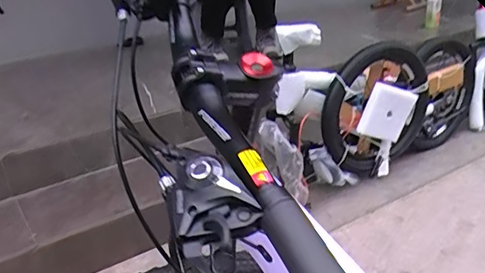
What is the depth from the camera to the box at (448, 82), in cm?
165.8
